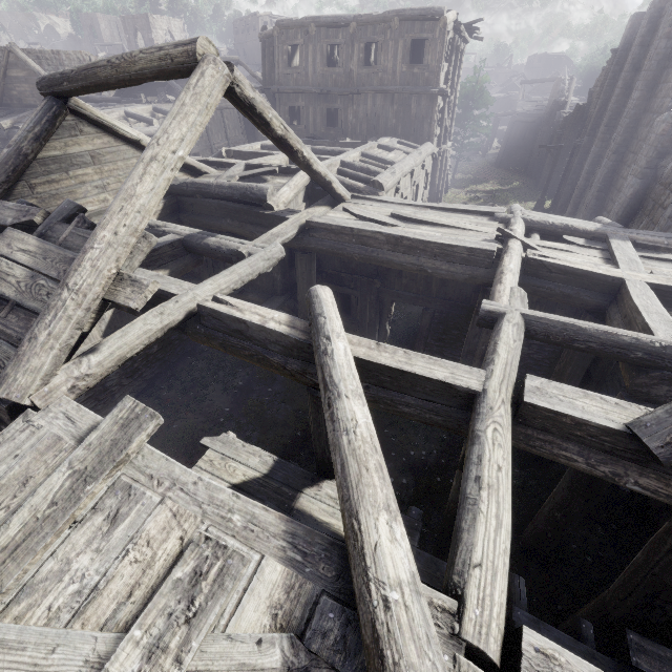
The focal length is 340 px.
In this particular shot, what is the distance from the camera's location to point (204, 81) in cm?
468

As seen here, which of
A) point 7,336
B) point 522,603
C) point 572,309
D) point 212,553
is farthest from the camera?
point 572,309

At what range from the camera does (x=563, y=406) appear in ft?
11.8

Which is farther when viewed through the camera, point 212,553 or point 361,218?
point 361,218

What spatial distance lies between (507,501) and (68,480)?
370 cm

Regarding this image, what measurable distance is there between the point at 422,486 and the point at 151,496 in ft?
24.2

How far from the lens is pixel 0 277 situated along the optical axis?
14.9ft

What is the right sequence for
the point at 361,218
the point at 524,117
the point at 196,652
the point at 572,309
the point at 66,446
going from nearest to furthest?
the point at 196,652
the point at 66,446
the point at 361,218
the point at 572,309
the point at 524,117

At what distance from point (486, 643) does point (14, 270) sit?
6473 millimetres

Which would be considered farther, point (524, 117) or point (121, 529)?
point (524, 117)

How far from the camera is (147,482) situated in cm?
297

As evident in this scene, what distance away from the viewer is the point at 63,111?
23.3ft

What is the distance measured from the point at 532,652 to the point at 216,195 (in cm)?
1020

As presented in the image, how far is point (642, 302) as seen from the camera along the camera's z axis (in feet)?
17.0

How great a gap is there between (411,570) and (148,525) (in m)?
2.04

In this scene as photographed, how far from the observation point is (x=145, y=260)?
267 inches

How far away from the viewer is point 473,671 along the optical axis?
6.45 ft

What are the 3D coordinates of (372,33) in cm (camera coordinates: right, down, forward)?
(179, -1493, 1656)

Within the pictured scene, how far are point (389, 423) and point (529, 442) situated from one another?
21.4ft

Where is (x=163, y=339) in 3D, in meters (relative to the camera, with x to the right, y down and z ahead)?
(-5.80, 0.12, 11.28)

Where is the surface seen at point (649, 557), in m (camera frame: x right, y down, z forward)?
(3.91, 2.75, 4.19)

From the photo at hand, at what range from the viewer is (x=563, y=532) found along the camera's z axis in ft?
21.6

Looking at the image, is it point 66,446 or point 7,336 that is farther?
point 7,336
